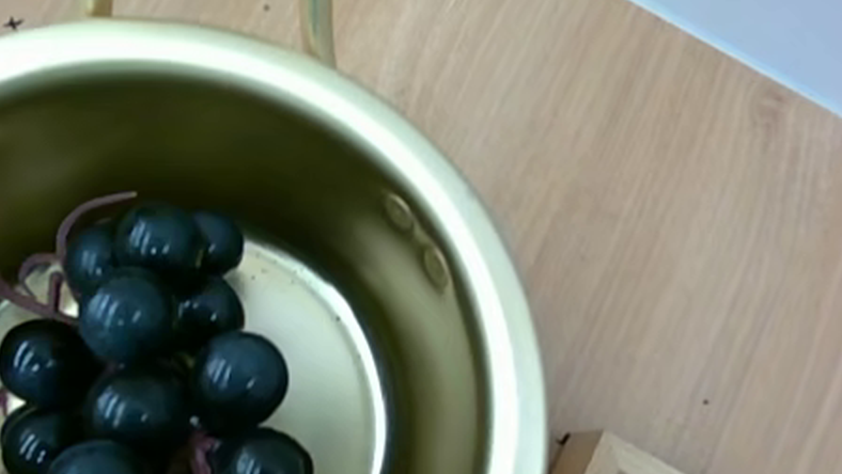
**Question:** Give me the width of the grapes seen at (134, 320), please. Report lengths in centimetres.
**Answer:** Best guess: 2.0 centimetres.

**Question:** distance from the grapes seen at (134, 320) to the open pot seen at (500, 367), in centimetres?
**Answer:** I get 7.7 centimetres.

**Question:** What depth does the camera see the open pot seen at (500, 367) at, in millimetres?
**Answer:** 149 millimetres, roughly.

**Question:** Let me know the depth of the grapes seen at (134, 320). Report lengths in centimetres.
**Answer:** About 15.3 centimetres from the camera.

